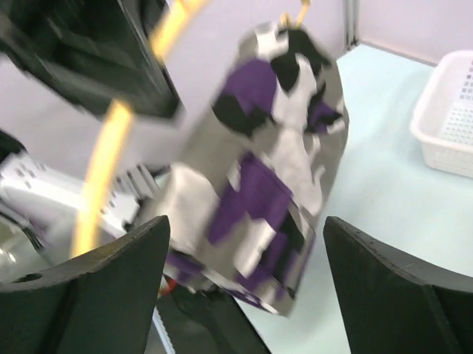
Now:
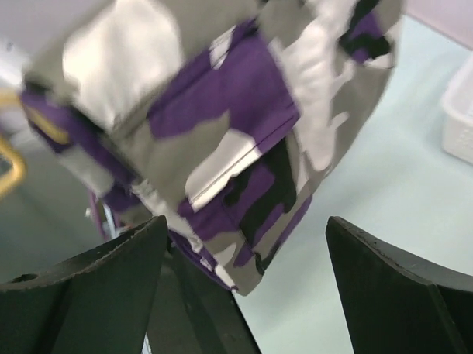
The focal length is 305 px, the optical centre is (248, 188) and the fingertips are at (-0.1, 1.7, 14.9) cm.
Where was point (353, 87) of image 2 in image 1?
[323, 150]
